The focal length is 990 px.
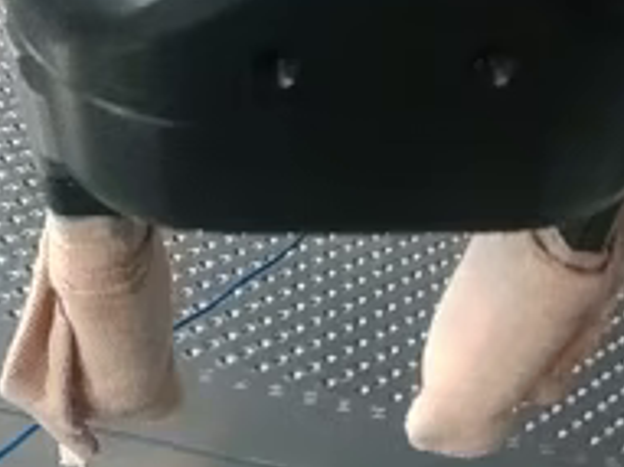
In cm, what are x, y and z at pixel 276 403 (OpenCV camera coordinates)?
(-2.0, 9.5, 55.1)

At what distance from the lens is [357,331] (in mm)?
621

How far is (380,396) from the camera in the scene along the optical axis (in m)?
0.580

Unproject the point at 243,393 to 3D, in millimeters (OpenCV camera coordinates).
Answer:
(-38, 90, 550)

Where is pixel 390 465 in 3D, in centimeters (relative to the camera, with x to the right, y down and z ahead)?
(4.3, 12.7, 53.8)

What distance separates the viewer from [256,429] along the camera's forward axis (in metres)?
0.531

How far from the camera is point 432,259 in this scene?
0.704 m

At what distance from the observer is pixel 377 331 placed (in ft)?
2.053

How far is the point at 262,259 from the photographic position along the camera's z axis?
2.122 ft

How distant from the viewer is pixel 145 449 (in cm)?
49.8

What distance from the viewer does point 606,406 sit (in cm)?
63.0

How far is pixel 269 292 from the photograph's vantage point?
625mm
